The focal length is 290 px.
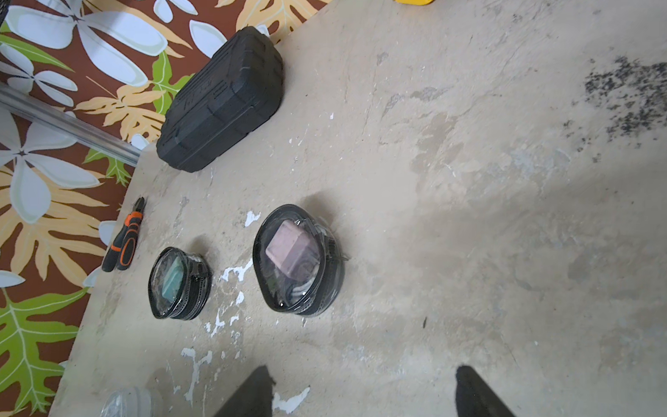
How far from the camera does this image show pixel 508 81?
225 millimetres

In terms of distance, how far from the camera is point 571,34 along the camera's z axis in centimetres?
20.5

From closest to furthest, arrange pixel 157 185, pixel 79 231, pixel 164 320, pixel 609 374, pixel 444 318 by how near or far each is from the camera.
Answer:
pixel 609 374 < pixel 444 318 < pixel 164 320 < pixel 157 185 < pixel 79 231

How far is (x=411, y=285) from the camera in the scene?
0.714 ft

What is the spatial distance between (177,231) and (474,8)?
0.528 metres

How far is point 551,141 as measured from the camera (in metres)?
0.188

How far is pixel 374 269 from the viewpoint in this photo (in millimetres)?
244

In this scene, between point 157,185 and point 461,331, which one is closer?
point 461,331

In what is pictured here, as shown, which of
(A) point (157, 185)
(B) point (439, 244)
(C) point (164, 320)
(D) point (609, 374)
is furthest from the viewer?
(A) point (157, 185)

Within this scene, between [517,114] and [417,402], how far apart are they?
212 mm

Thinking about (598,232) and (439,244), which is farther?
(439,244)

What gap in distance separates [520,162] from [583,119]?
0.045m

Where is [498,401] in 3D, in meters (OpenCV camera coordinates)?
(0.045, 0.049, 0.071)

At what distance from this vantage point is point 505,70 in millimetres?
230

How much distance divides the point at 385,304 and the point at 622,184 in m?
0.172

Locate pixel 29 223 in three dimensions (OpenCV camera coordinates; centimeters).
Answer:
(-66.6, 3.4, 70.1)

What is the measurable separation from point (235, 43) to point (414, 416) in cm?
50.0

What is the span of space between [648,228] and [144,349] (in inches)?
23.04

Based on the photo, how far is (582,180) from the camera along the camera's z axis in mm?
169

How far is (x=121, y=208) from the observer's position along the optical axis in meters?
0.782

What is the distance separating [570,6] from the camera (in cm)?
21.3

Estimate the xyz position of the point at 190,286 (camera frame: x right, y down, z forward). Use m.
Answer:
(-0.180, 0.093, 0.381)
